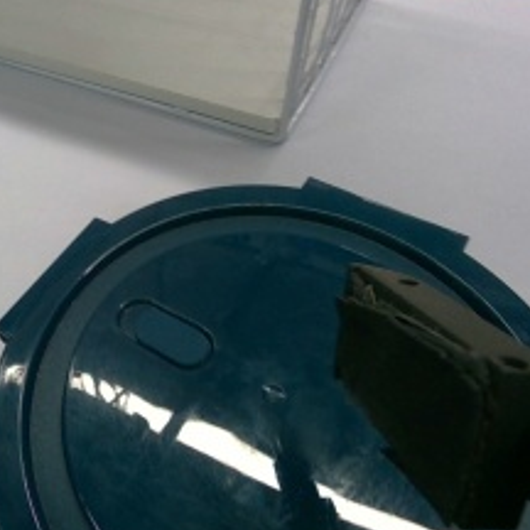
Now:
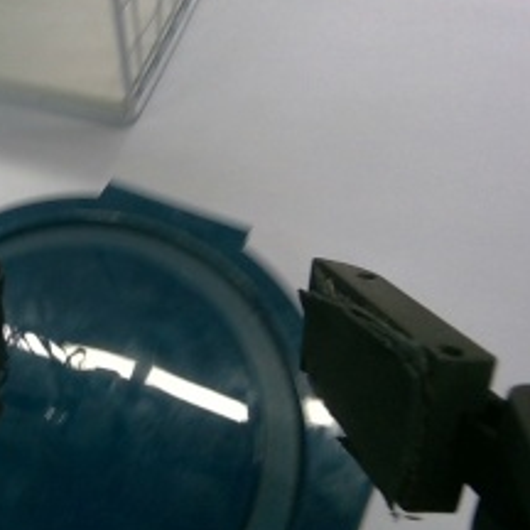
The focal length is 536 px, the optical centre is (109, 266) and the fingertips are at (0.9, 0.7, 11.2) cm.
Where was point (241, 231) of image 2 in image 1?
[460, 238]
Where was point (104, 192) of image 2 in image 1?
[306, 185]
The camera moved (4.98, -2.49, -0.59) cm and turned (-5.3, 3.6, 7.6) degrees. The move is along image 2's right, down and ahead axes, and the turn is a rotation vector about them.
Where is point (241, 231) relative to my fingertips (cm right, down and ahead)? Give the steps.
Match in image 1: (460, 238)
Lens distortion: small
Corrected for the turn = (460, 238) rotated by (5.3, -3.6, -7.6) degrees = (408, 147)
Disparity in x = 408 - 241 = 167 px
Pixels from centre = 408 - 109 = 299 px
Depth = (focal length * move right - pixels from centre * move ahead) / disparity = (536 * 4.98 - 299 * (-0.59)) / 167 = (2669.28 - (-176.41)) / 167 = 2845.69 / 167 = 17.0 cm
Right of the camera = (x - centre x) * depth / focal length = (241 - 109) * 17.0 / 536 = 4.2 cm
Down from the camera = (y - centre y) * depth / focal length = (231 - 266) * 17.0 / 536 = -1.1 cm
Offset = (right, down, depth) - fingertips = (4.2, -1.1, 17.0) - (0.9, 0.7, 11.2) = (3.3, -1.8, 5.8) cm
Between the fingers? no
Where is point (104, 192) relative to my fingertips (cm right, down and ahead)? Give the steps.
Match in image 1: (306, 185)
Lens distortion: small
Corrected for the turn = (306, 185) rotated by (5.3, -3.6, -7.6) degrees = (257, 112)
Disparity in x = 257 - 104 = 153 px
Pixels from centre = 257 - 109 = 148 px
Depth = (focal length * move right - pixels from centre * move ahead) / disparity = (536 * 4.98 - 148 * (-0.59)) / 153 = (2669.28 - (-87.32)) / 153 = 2756.6 / 153 = 18.0 cm
Right of the camera = (x - centre x) * depth / focal length = (104 - 109) * 18.0 / 536 = -0.2 cm
Down from the camera = (y - centre y) * depth / focal length = (192 - 266) * 18.0 / 536 = -2.5 cm
Offset = (right, down, depth) - fingertips = (-0.2, -2.5, 18.0) - (0.9, 0.7, 11.2) = (-1.1, -3.2, 6.8) cm
Between the fingers? no
